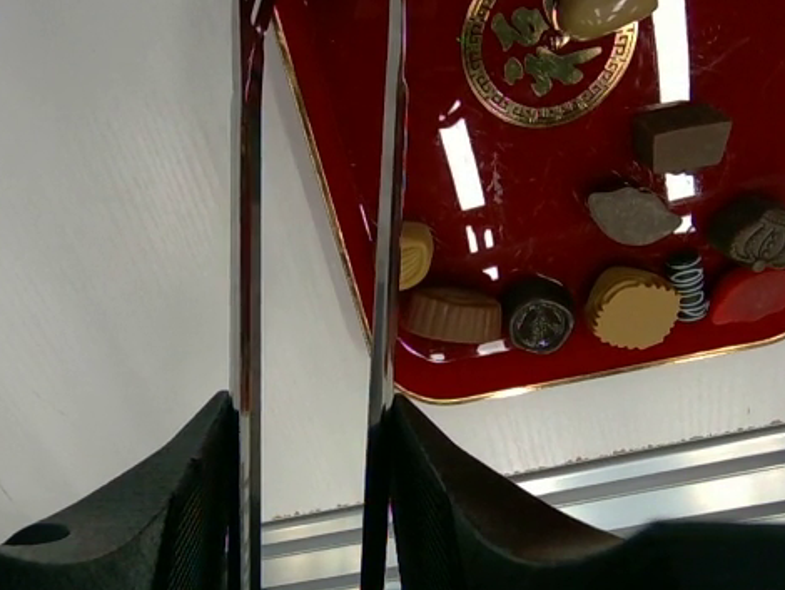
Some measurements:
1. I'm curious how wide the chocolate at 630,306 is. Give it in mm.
I'd say 31 millimetres.
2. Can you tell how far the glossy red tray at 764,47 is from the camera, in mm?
It's about 205 millimetres away.
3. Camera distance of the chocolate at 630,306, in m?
Roughly 0.232 metres.
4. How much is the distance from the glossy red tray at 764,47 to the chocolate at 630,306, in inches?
roughly 3.6 inches
